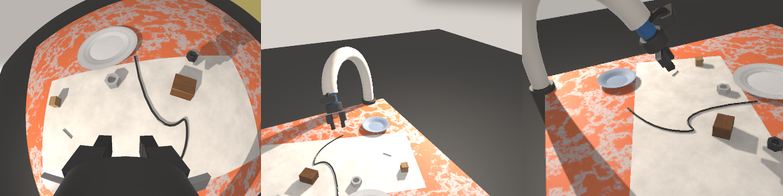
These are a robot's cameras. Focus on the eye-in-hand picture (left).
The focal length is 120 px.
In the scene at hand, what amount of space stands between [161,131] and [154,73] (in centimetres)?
16.1

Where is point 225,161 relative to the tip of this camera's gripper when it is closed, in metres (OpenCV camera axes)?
(0.244, 0.110, 0.073)

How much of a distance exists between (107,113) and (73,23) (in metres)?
0.658

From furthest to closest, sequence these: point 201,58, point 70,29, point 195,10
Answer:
point 70,29
point 195,10
point 201,58

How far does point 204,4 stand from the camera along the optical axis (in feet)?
1.509

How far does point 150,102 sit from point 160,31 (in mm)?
293

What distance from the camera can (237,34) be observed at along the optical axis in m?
0.334

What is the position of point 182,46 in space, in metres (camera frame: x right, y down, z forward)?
(0.176, -0.174, 0.343)

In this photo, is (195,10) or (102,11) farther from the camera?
(102,11)

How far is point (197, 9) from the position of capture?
43.8 cm

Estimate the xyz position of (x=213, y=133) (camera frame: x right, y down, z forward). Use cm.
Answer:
(20.5, 8.7, 22.8)

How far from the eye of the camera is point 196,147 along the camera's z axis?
0.741 feet

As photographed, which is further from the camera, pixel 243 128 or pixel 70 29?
pixel 70 29

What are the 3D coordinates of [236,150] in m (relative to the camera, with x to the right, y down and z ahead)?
(0.277, 0.138, 0.194)

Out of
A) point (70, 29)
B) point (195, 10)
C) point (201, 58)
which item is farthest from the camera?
point (70, 29)

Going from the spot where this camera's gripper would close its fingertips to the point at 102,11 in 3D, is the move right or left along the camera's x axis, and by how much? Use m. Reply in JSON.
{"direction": "left", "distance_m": 0.163}

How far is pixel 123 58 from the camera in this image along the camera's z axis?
34.2 centimetres

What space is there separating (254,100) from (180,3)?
62.1 cm

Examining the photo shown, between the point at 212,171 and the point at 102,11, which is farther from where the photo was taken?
the point at 102,11

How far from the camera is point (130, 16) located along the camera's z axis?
468 millimetres

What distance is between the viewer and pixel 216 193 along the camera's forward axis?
163 mm

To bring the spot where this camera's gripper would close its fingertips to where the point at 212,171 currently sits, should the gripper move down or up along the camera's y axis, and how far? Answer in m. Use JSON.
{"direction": "down", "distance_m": 0.126}

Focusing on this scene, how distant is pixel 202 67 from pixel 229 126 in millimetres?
191

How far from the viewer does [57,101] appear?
0.322 meters

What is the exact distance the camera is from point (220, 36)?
0.340 m

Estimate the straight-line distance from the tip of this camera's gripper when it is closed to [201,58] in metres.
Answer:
0.350

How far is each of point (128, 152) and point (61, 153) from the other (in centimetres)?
20.3
